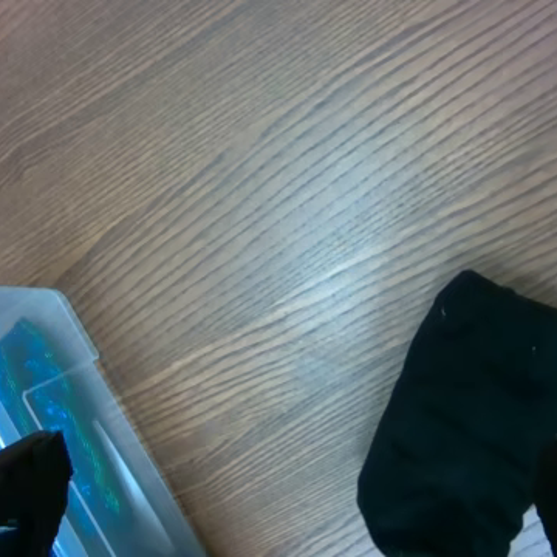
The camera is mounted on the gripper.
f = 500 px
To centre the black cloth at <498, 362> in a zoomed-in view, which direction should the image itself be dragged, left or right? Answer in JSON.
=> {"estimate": "left"}
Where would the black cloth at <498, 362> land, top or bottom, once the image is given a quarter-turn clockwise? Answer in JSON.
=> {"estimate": "bottom"}
